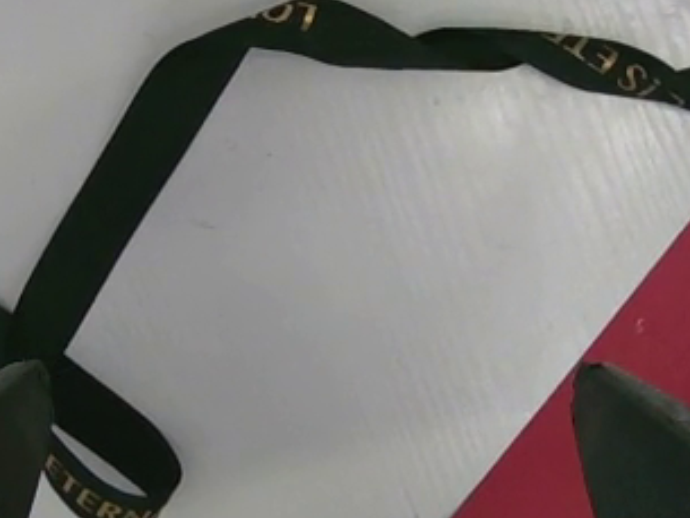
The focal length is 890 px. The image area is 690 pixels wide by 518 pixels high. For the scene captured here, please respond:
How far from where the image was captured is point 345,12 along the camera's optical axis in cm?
28.6

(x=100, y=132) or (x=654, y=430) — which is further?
(x=100, y=132)

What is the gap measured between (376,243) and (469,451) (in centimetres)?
8.2

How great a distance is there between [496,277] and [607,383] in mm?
174

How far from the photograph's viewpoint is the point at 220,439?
0.327 metres

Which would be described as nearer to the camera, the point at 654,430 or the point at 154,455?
the point at 654,430

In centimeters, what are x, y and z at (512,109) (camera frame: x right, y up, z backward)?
(5.5, 4.9, -29.7)

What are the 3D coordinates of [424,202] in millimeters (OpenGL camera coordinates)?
(27, 19, -305)

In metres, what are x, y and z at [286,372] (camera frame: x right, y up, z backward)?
(-0.021, -0.041, -0.320)

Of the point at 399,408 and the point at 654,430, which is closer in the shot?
the point at 654,430

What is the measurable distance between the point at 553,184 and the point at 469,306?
0.050 metres

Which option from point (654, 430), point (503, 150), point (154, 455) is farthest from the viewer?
point (154, 455)

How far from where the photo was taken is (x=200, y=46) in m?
0.300

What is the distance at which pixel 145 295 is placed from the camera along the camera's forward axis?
0.321 meters

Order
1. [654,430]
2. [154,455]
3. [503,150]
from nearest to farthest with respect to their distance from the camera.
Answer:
[654,430] < [503,150] < [154,455]

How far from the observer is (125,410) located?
1.074 feet

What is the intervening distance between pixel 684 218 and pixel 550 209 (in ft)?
0.143

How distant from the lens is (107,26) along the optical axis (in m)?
0.306

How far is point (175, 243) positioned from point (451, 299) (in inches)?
3.92

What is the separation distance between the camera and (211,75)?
0.992 feet

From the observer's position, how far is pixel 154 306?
32.1 centimetres

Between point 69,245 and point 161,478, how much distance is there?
3.64 inches

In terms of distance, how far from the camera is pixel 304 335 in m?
0.317
